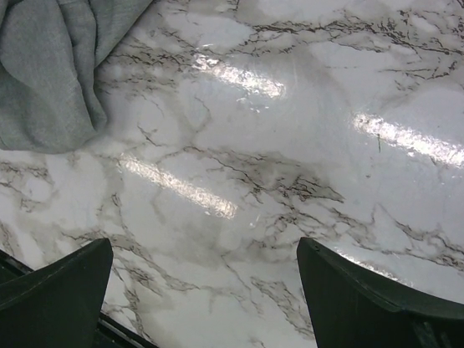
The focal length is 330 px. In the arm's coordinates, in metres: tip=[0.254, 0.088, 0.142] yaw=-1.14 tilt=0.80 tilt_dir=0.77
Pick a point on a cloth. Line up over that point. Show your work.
Cloth: at (27, 56)
Going straight down, the gripper lands at: (260, 206)
Offset right in the picture ≈ -0.189 m
Offset up in the picture ≈ 0.128 m
Picture right, in the arm's axes = (cos(yaw), sin(yaw)) = (cos(-1.14), sin(-1.14)) = (0.418, -0.909)
Picture up, in the arm's axes = (-sin(yaw), cos(yaw)) = (0.909, 0.418)
Move = offset right × picture right + offset up × picture up = -0.189 × (0.418, -0.909) + 0.128 × (0.909, 0.418) = (0.037, 0.225) m
New position = tip + move = (0.254, 0.088) + (0.037, 0.225) = (0.291, 0.313) m
Length of the move = √(0.037² + 0.225²) = 0.228 m
Lined up before the move (within 0.02 m)? 0.228 ≥ 0.02, so no
